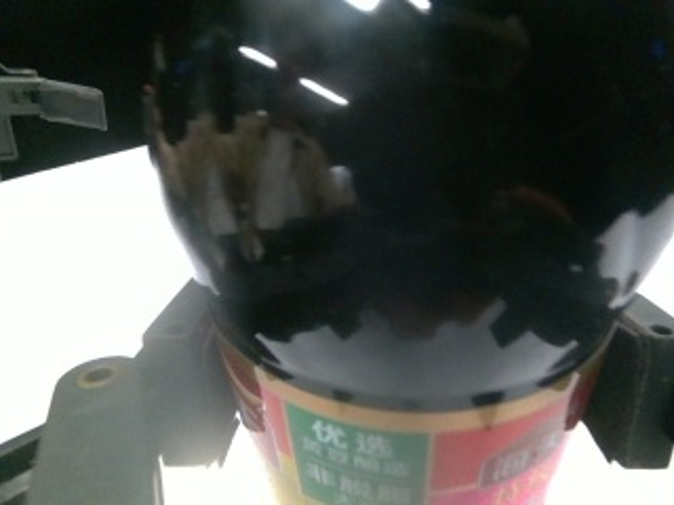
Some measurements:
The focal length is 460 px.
Seen from the camera, point x=7, y=144 lies at a depth of 290 mm.
In this image, point x=142, y=287 is behind point x=348, y=120 by roughly 250 mm.
Seen from the camera, point x=28, y=377 lies at a depth of 233 mm.
